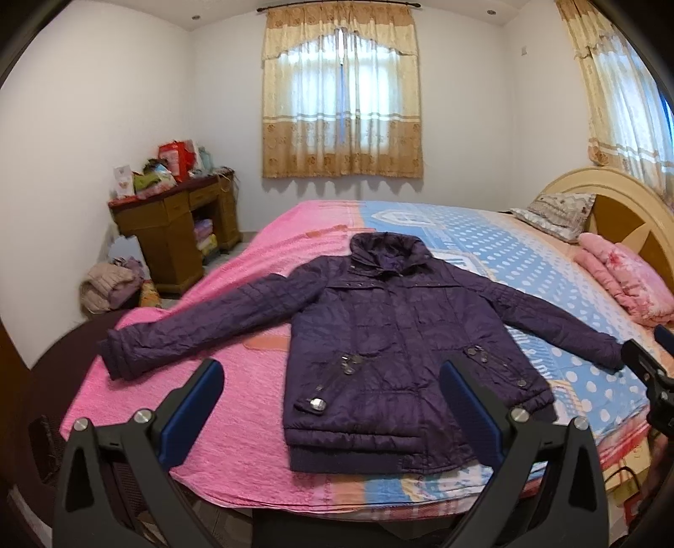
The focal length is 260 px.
(1) Between the dark purple quilted jacket at column 396, row 345 and the cluttered wooden desk at column 177, row 227, what's the distance, in inches? Reply in plain English.
Solution: Around 64.4 in, point to point.
(2) Give me the difference in range between the cluttered wooden desk at column 177, row 227 and point column 503, row 388, the first being farther. Answer in inches. Reply in plain English.
Solution: My estimate is 46.7 in.
(3) Is it the case that the bed at column 236, row 439 is closer to the camera than the dark purple quilted jacket at column 396, row 345?
Solution: yes
